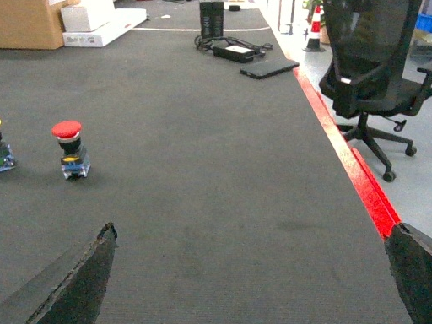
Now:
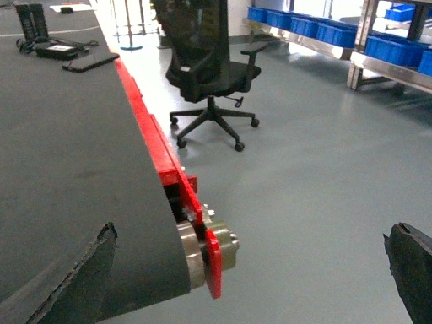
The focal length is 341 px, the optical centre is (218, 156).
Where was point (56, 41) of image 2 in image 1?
[233, 41]
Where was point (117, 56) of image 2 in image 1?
[296, 64]
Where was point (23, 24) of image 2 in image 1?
[202, 20]
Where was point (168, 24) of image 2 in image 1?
[336, 29]
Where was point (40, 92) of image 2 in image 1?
[221, 98]
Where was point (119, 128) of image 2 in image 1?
[316, 162]
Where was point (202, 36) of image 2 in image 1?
[375, 47]
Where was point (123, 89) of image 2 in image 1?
[310, 107]
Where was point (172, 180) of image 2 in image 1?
hidden
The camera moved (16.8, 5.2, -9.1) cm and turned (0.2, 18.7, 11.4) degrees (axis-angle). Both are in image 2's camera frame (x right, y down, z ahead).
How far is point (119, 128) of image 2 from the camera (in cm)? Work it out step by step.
Same point in image 1: (316, 162)
Lens distortion: small
Corrected for the turn = (316, 162) rotated by (-0.2, -18.7, -11.4) degrees = (202, 155)
Disparity in x = 202 - 119 = 83 px
Pixels from centre = 202 - 218 = -16 px
Depth = (focal length × move right - pixels from centre × move ahead) / disparity = (341 × 16.8 - (-16) × (-9.1)) / 83 = (5728.8 - 145.6) / 83 = 5583.2 / 83 = 67.3 cm
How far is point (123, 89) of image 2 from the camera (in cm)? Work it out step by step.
Same point in image 1: (310, 107)
Lens distortion: small
Corrected for the turn = (310, 107) rotated by (-0.2, -18.7, -11.4) degrees = (186, 104)
Disparity in x = 186 - 123 = 63 px
Pixels from centre = 186 - 218 = -32 px
Depth = (focal length × move right - pixels from centre × move ahead) / disparity = (341 × 16.8 - (-32) × (-9.1)) / 63 = (5728.8 - 291.2) / 63 = 5437.6 / 63 = 86.3 cm
